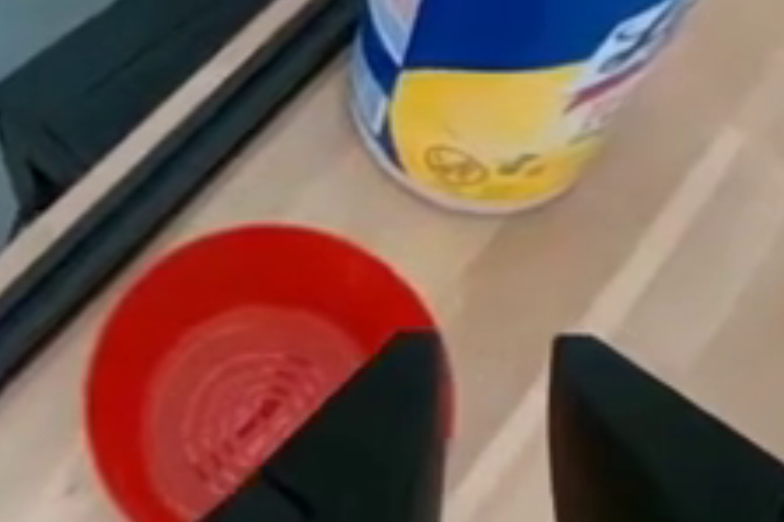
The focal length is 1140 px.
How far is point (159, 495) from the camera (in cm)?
38.8
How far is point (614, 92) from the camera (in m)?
0.39
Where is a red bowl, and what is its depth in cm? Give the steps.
Pixel: (253, 317)
Edge pixels: (96, 458), (352, 245)
Size in pixels = √((352 − 96)² + (458 − 245)²) = 333 px
Physical size ≈ 11.2 cm
Depth = focal length × physical size / size in pixels = 1140 × 11.2 / 333 = 38.3 cm
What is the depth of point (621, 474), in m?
0.08
